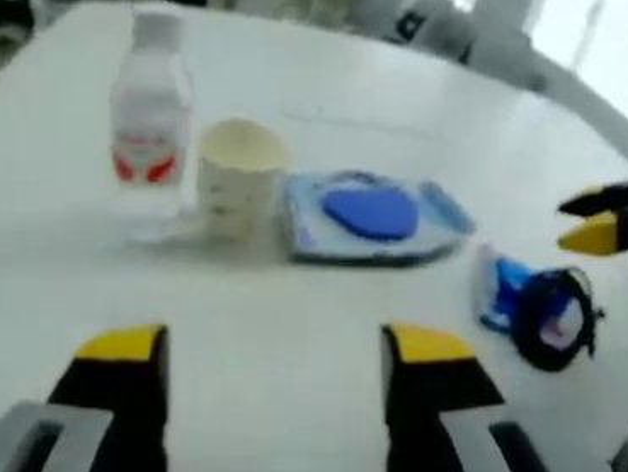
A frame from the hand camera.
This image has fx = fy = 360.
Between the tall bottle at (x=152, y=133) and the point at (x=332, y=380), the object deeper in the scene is the point at (x=332, y=380).
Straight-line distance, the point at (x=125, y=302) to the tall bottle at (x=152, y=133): 116 millimeters.
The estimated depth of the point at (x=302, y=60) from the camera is 676 millimeters.
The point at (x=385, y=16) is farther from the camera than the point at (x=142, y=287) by 1942 millimeters.
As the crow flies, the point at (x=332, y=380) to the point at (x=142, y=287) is 147 millimeters.
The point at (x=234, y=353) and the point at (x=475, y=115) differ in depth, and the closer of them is the point at (x=234, y=353).
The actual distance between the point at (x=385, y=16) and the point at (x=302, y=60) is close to 1975 millimeters.
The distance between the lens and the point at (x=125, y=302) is 222 millimeters.
